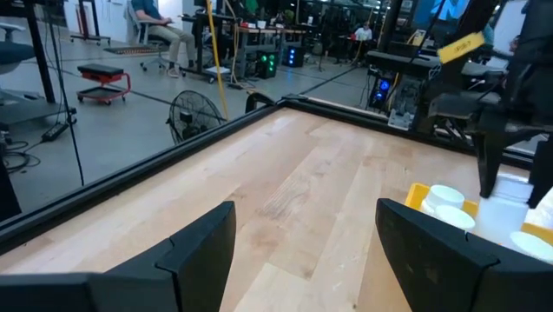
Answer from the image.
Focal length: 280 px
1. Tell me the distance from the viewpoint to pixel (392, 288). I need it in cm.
Around 28.0cm.
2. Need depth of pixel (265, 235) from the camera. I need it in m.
It's about 0.326m away.
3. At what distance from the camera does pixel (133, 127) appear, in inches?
I'd say 92.8in.
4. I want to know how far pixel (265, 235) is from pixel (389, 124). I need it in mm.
About 521mm apart.
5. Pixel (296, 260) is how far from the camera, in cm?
Estimated at 29.7cm.
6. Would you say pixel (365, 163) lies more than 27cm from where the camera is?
yep
